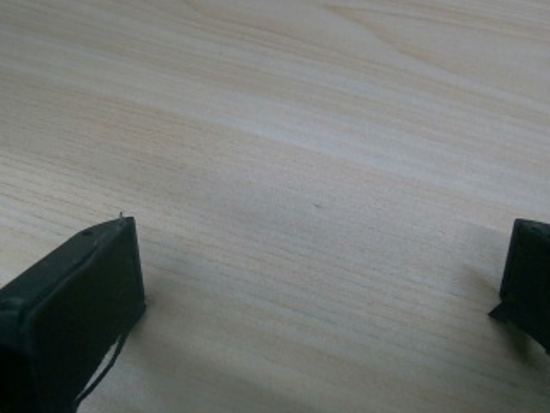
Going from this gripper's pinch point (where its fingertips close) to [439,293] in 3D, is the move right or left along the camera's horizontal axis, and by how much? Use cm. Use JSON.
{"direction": "right", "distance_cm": 3.0}

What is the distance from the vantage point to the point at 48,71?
0.449ft

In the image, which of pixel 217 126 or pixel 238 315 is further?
pixel 217 126

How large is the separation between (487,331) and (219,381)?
0.220ft

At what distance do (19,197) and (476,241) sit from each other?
133 millimetres

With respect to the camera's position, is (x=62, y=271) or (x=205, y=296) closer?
(x=62, y=271)

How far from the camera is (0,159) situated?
120 mm

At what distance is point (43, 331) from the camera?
5.5cm

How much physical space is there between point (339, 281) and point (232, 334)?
30 millimetres

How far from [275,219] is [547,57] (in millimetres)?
119

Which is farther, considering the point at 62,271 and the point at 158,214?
the point at 158,214

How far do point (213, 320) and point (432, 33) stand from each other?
0.130 metres

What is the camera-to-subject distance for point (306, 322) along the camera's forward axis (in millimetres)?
94

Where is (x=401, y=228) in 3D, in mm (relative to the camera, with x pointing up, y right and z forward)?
(-6, 36, 105)

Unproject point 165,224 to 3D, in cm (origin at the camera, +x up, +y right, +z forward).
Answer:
(-0.5, -3.1, 10.7)

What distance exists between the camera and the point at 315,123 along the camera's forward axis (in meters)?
0.122

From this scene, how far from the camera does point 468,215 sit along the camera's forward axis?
106mm

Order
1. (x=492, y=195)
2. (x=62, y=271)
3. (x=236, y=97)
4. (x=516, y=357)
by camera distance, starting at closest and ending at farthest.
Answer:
(x=62, y=271) < (x=516, y=357) < (x=492, y=195) < (x=236, y=97)

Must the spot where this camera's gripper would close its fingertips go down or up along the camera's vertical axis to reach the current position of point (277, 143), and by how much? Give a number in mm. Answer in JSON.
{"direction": "up", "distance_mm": 26}

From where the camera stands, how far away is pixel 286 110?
0.125m

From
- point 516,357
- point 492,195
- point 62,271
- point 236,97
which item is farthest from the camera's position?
point 236,97

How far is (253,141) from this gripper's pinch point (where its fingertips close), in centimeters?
3.4

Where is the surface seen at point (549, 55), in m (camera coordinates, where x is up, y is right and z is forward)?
(0.056, 0.102, 0.134)

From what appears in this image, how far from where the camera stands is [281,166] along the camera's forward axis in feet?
0.378

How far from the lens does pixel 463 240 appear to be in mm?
102

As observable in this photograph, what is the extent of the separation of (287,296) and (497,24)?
134mm

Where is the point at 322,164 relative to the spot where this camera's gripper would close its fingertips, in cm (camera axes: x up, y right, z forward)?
(1.9, 0.2, 0.3)
